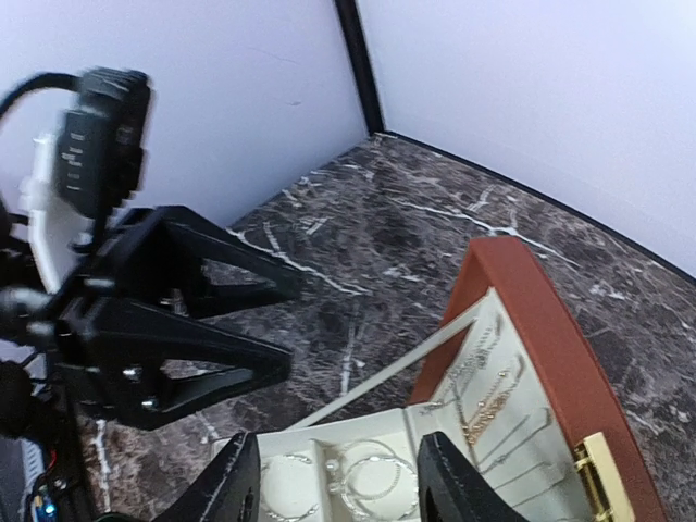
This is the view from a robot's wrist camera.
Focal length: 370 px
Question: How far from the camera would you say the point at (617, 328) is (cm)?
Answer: It's roughly 31.7 centimeters from the lens.

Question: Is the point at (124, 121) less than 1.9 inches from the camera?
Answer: no

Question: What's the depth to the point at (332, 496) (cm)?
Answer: I'd say 28.9 centimeters.

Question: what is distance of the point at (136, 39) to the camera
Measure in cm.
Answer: Its depth is about 41.4 centimeters.

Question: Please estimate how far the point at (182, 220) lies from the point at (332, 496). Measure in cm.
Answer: The distance is about 26.8 centimeters.

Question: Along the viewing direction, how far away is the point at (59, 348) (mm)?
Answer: Estimated at 115 millimeters.

